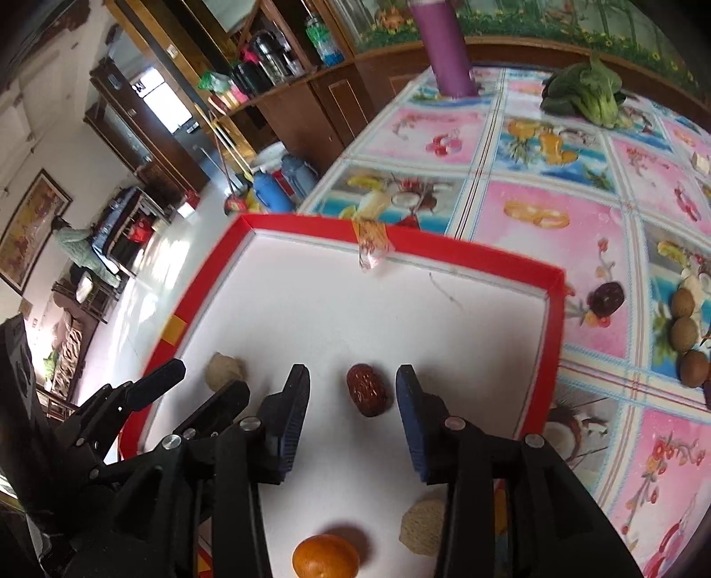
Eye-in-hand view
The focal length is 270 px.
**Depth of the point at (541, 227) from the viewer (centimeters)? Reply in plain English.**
The camera sees the point at (541, 227) at a depth of 15.7 cm.

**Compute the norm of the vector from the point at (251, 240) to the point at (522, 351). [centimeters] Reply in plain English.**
The estimated distance from the point at (522, 351) to the point at (251, 240) is 24.2 cm.

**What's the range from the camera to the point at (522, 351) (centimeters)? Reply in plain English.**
The range from the camera to the point at (522, 351) is 12.4 cm.

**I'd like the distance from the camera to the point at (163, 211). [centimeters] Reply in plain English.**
The camera sees the point at (163, 211) at a depth of 285.0 cm.

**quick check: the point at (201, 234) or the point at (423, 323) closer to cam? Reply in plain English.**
Of the point at (201, 234) and the point at (423, 323), nearest the camera position is the point at (423, 323).

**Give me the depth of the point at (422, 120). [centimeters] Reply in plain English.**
From the viewpoint of this photo, the point at (422, 120) is 28.5 cm away.

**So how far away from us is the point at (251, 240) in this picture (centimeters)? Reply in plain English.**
From the look of it, the point at (251, 240) is 24.9 cm from the camera.

